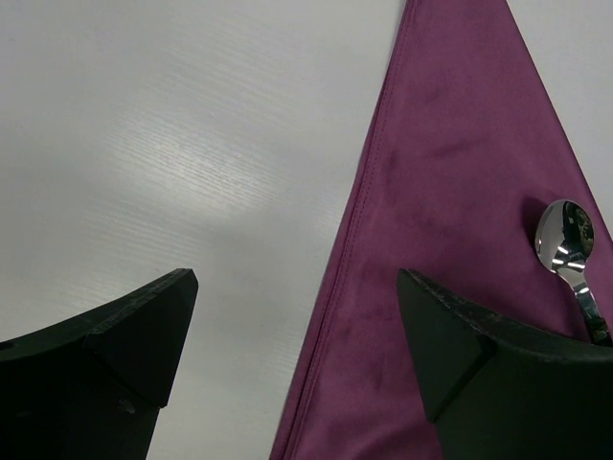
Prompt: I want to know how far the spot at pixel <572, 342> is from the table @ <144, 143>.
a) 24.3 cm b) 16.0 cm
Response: a

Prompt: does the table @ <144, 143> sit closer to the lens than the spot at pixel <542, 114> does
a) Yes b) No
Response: a

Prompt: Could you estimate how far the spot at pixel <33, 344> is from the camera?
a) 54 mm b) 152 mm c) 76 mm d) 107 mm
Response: c

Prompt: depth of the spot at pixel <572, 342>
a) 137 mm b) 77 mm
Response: b

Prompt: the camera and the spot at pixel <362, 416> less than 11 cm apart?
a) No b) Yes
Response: a

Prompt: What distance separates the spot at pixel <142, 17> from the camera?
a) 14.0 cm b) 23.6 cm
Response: b

